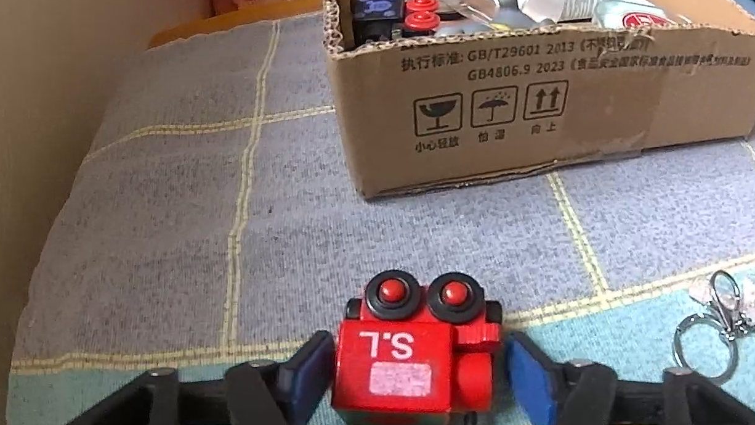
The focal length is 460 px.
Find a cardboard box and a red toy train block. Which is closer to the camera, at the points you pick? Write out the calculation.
Cardboard box: pixel (423, 117), depth ≈ 18.0 cm
Red toy train block: pixel (417, 351), depth ≈ 12.9 cm
Compare the depths: 12.9 < 18.0
Closer to the camera: red toy train block
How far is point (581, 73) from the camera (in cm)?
17.8
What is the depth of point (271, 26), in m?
0.337
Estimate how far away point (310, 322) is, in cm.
17.2
